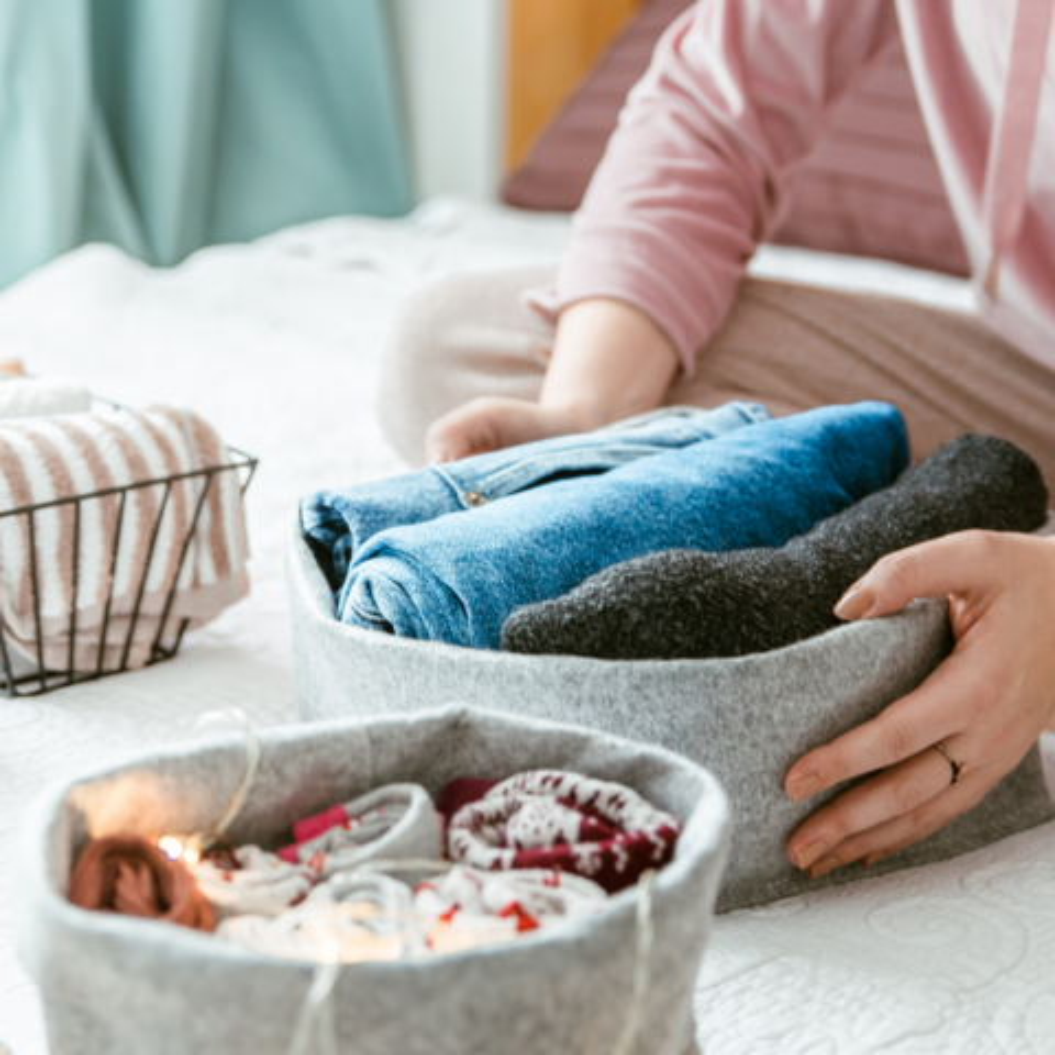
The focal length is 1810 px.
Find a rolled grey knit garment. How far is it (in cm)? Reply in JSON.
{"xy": [787, 572], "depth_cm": 82.8}
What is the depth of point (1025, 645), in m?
0.85
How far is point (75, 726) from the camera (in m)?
0.95
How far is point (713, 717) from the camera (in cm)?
76.8
